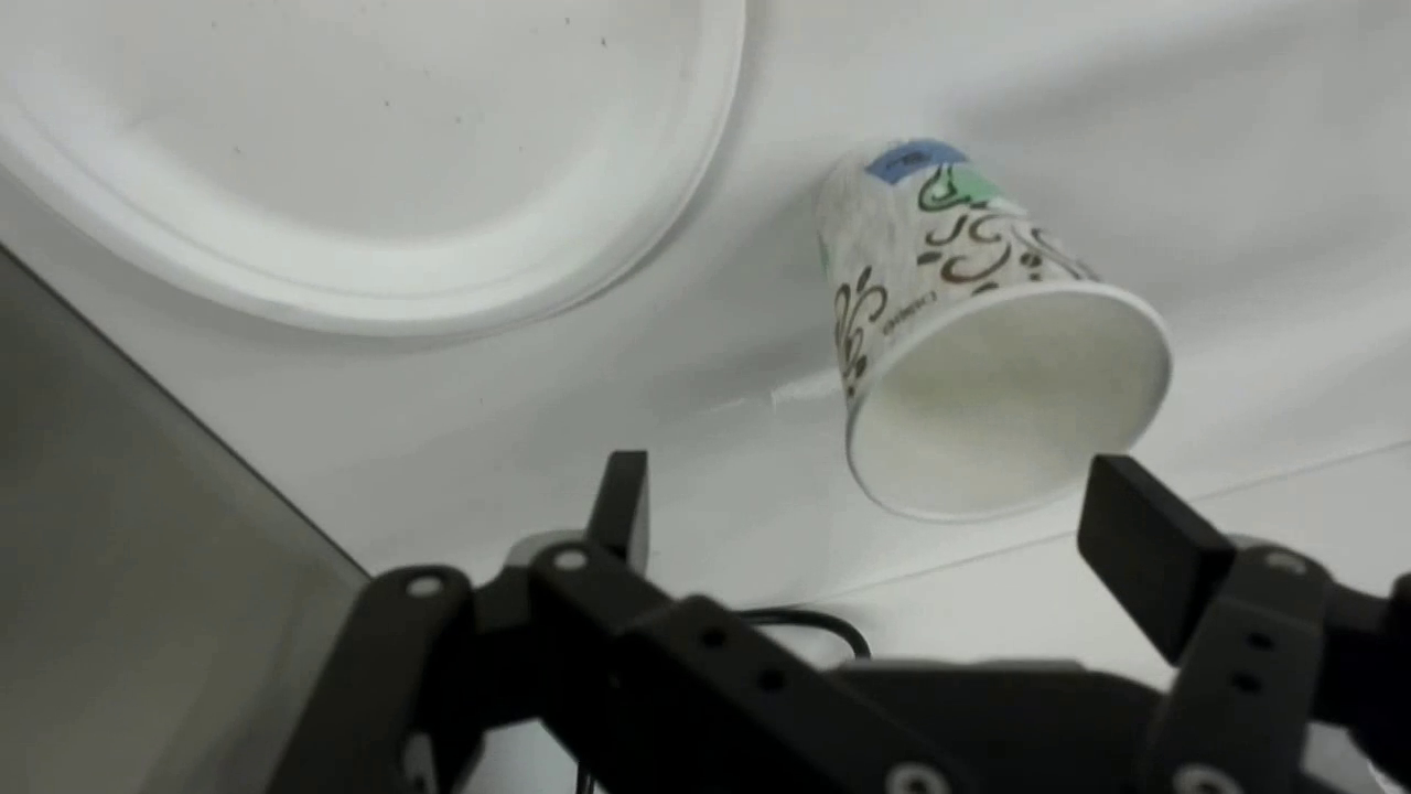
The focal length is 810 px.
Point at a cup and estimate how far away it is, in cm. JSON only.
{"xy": [1001, 354], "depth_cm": 23.7}
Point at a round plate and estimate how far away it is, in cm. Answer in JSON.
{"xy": [379, 167], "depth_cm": 26.9}
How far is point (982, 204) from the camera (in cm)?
22.4
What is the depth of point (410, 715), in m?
0.085
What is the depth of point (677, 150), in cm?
26.4
